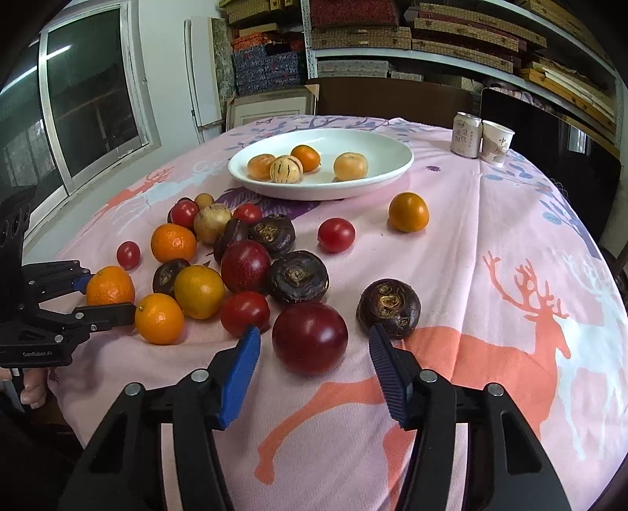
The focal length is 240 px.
As far as I can tell, the spot at pixel x=119, y=323 is 13.3 centimeters from the camera.
The depth at the spot at pixel x=225, y=291 is 17.0 centimeters.
Measured from the camera, the closer of the spot at pixel x=204, y=158 and the spot at pixel x=157, y=302 is the spot at pixel x=157, y=302.
Seen from the camera, the spot at pixel x=446, y=245 lies at a depth of 19.6 centimeters.
The distance from the camera to the spot at pixel x=323, y=377 is 12.4 centimeters.
The segment joining the spot at pixel x=311, y=73 and the spot at pixel x=119, y=323 has a length of 147.4 centimeters.
